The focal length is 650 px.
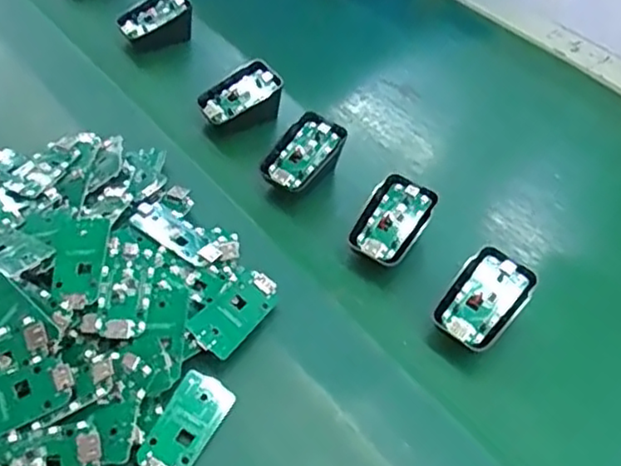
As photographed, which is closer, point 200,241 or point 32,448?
point 32,448

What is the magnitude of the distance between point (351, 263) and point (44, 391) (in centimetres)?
22.1

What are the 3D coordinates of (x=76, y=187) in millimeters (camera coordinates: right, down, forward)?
(-168, -33, 467)

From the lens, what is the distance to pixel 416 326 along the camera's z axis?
0.444 m

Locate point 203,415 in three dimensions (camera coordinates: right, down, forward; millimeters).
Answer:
(-61, 104, 370)

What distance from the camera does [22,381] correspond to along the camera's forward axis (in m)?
0.358

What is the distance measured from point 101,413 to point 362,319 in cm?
17.5

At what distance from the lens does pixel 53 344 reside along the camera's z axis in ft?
1.210

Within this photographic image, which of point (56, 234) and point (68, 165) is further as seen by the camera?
point (68, 165)

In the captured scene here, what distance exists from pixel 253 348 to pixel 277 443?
61 millimetres

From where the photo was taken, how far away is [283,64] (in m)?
0.839

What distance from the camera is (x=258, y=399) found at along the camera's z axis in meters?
0.380

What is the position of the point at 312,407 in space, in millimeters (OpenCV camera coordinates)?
(1, 102, 380)

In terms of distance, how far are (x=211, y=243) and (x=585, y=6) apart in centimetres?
59.1

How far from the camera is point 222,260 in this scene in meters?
0.435

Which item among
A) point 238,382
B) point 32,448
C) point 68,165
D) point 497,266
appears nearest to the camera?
point 32,448

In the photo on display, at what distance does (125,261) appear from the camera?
41.0 centimetres

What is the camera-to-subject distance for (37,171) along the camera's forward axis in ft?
1.582

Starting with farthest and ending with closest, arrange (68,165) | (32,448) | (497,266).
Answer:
(68,165) → (497,266) → (32,448)

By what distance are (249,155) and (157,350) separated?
0.228 metres

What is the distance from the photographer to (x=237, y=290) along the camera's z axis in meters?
0.419

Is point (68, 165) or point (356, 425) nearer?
point (356, 425)

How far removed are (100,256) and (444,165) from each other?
29.6 centimetres
